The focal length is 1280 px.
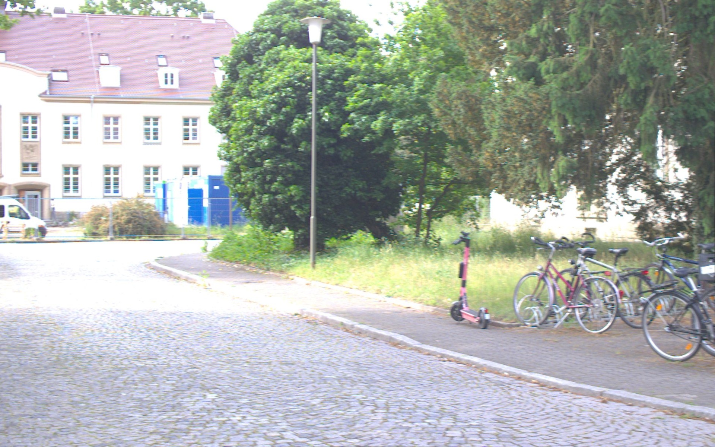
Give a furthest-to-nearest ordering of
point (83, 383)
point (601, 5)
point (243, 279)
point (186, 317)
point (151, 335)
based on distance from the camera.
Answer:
1. point (243, 279)
2. point (601, 5)
3. point (186, 317)
4. point (151, 335)
5. point (83, 383)

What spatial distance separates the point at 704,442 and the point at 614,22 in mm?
13477

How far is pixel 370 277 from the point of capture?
23.8 meters

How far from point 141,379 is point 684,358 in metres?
5.40

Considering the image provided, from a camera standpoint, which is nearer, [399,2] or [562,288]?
[562,288]

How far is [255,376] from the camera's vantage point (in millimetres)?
11452

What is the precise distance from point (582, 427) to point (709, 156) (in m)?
12.3

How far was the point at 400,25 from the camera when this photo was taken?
98.2 feet

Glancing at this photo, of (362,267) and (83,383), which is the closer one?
(83,383)

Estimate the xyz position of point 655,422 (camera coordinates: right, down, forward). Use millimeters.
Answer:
(2263, 1526, 9612)

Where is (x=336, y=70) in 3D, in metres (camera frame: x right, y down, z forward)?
(-0.44, -3.44, 29.84)

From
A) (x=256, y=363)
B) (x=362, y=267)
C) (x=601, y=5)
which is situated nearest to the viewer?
(x=256, y=363)

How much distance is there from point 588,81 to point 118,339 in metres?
9.94

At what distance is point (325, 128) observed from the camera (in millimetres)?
27055

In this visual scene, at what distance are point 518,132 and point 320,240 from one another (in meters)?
11.3

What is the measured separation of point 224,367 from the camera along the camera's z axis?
40.3 ft

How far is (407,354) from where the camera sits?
13.9 metres

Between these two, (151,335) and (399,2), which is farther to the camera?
(399,2)

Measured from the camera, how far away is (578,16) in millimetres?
22531

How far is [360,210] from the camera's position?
1209 inches

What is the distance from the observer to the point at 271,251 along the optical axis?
32.6 meters

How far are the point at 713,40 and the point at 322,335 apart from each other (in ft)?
28.5

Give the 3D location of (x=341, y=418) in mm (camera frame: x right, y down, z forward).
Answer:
(-99, 1428, 9191)
